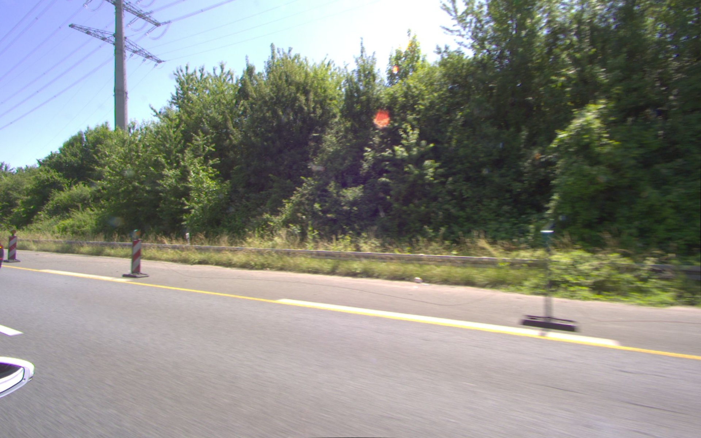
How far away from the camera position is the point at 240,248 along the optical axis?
51.3ft

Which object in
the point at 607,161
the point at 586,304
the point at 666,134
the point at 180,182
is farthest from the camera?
the point at 180,182

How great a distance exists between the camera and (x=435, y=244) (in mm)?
13061

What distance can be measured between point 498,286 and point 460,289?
1040 mm

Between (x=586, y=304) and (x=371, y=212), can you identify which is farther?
(x=371, y=212)

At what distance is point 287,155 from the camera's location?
21.9 metres

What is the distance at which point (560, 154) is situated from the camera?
1258 centimetres

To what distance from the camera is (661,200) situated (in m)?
10.3

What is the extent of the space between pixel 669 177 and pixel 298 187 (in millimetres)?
16179

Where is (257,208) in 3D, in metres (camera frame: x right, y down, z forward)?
(-5.32, -0.95, 20.46)

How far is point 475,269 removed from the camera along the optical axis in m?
10.4

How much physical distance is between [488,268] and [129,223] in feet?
87.0

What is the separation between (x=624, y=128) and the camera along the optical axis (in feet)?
37.4

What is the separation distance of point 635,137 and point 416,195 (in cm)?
772

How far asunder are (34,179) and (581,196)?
54517 millimetres

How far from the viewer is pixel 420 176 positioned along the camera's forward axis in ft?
49.5

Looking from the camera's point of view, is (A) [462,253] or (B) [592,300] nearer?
(B) [592,300]

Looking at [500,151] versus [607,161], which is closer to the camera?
[607,161]

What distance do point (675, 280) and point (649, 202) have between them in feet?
10.8

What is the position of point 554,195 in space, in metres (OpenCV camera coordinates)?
(7.64, -1.10, 13.42)

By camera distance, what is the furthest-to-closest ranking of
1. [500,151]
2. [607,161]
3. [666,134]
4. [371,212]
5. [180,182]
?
[180,182], [371,212], [500,151], [666,134], [607,161]

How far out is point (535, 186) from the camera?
44.2ft

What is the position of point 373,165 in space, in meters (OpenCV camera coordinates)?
(1.16, -2.92, 18.15)
